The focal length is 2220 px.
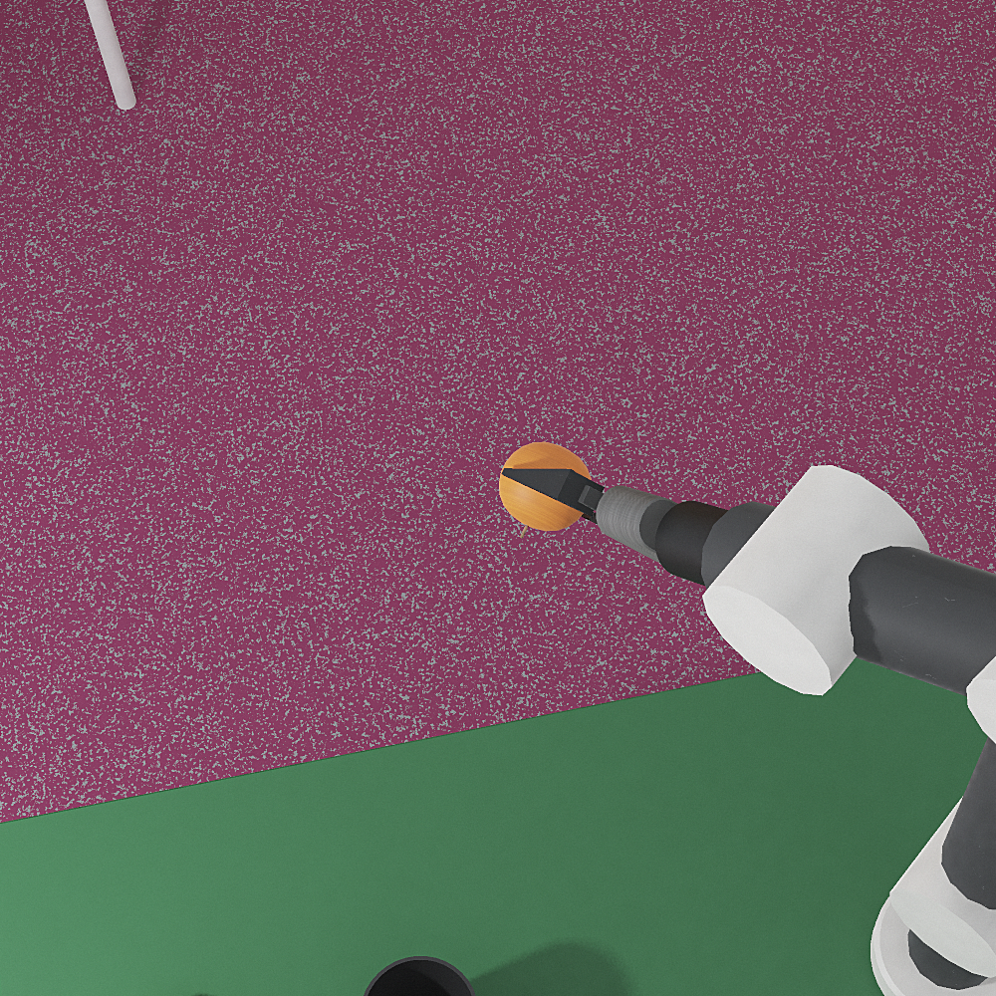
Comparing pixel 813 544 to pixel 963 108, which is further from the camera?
pixel 963 108

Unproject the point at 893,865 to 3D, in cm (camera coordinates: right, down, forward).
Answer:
(32.0, 29.7, 179.8)

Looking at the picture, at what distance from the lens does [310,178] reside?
311.2 cm

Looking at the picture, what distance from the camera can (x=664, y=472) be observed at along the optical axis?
2.870 m

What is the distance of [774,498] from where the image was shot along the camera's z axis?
284.6 cm

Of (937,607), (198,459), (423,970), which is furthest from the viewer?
(198,459)

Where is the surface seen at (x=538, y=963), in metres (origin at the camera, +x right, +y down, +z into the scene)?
(0.032, 0.371, 1.773)

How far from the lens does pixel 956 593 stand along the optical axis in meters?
1.260

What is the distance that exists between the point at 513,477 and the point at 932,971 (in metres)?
0.513

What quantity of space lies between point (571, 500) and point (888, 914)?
1.625 feet

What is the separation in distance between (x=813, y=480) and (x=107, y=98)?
6.871 ft

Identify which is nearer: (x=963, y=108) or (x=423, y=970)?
(x=423, y=970)

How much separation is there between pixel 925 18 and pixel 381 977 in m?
1.965

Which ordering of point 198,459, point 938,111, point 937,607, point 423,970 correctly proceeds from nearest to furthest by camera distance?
point 937,607, point 423,970, point 198,459, point 938,111

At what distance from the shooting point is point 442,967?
5.566 feet

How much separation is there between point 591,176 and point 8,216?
0.814m

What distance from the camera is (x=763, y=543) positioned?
1.301 meters

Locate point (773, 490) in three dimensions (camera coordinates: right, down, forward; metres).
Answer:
(0.353, -0.010, 2.851)

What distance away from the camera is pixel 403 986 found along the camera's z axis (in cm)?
172.4

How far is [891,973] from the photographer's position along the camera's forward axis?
172.1 cm

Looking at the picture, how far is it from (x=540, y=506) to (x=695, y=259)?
4.910 ft

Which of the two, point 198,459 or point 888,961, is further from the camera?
point 198,459

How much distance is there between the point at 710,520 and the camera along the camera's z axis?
4.583 ft
